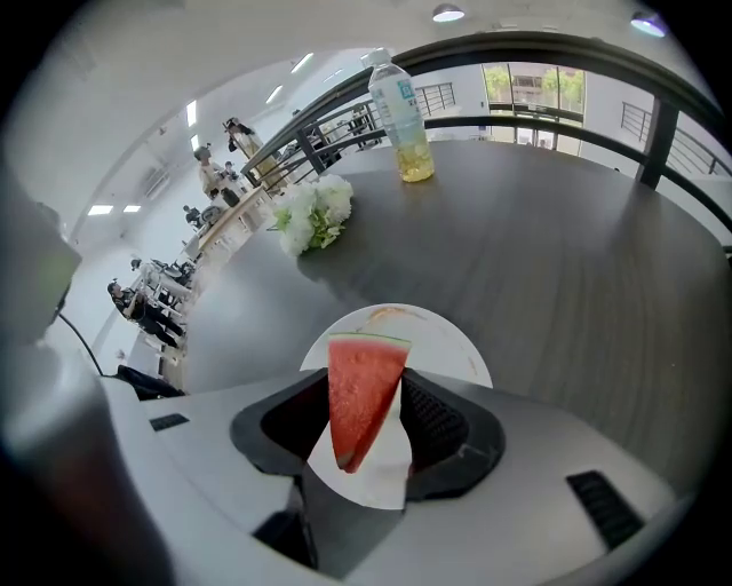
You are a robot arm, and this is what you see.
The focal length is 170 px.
closer to camera (the white plate at pixel (455,346) vs the spot at (379,315)) - The white plate at pixel (455,346)
closer to camera (the spot at (384,275) vs the spot at (442,349)) - The spot at (442,349)
closer to camera (the spot at (253,298) vs the spot at (333,327)) - The spot at (333,327)
closer to camera (the spot at (289,303) vs the spot at (222,192)) - The spot at (289,303)
